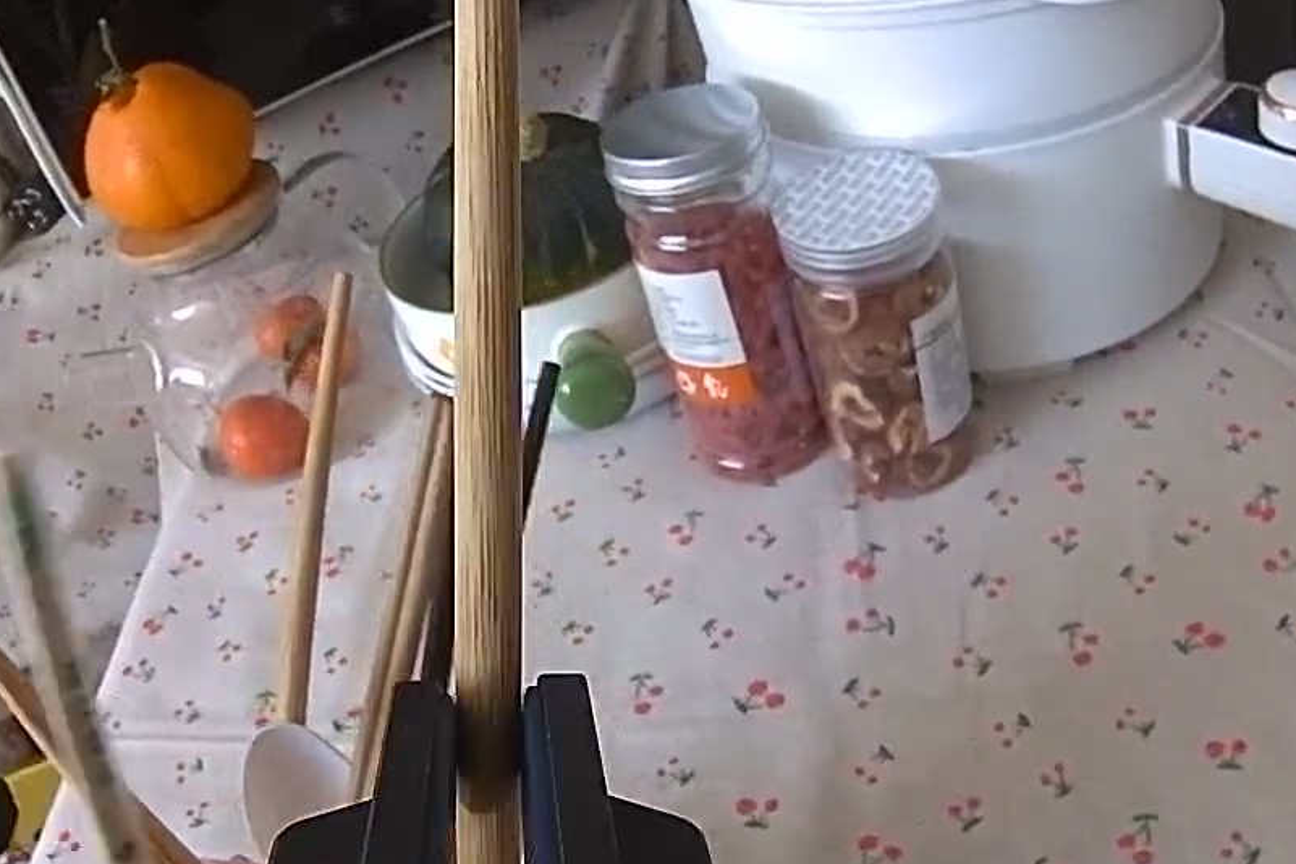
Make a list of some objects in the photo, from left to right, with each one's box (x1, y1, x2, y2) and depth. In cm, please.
- orange pumpkin: [84, 24, 254, 233]; 50.2 cm
- glass jar: [118, 152, 409, 482]; 55.5 cm
- white spoon: [243, 722, 349, 864]; 24.9 cm
- dark green pumpkin: [380, 113, 631, 314]; 50.6 cm
- green round fruit: [553, 332, 637, 430]; 45.0 cm
- glass jar: [602, 84, 827, 484]; 39.5 cm
- glass jar: [777, 150, 974, 497]; 37.1 cm

